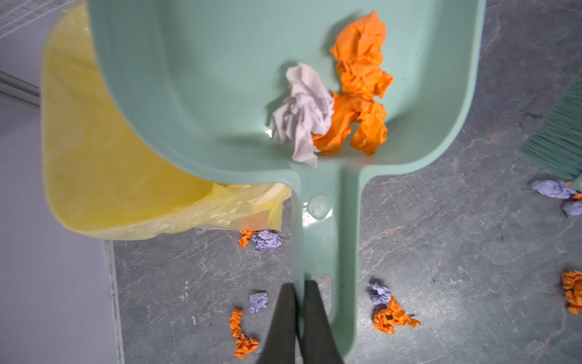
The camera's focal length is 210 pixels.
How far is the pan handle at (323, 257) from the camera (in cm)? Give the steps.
True size ~ 2.8 cm
Opposite edges: (292, 256), (357, 260)
Apparent size = sqrt((357 - 292)**2 + (260 - 256)**2) = 65 px
Depth = focal length * true size / apparent size = 210 * 2.8 / 65 = 9.0 cm
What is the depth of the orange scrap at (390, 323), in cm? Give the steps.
True size ~ 5.0 cm
Opposite edges: (382, 332), (403, 310)
Apparent size = sqrt((403 - 382)**2 + (332 - 310)**2) = 30 px
Depth = focal length * true size / apparent size = 210 * 5.0 / 30 = 35.0 cm
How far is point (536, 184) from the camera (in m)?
0.343
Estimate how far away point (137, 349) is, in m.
0.418
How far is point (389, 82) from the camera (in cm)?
11.0
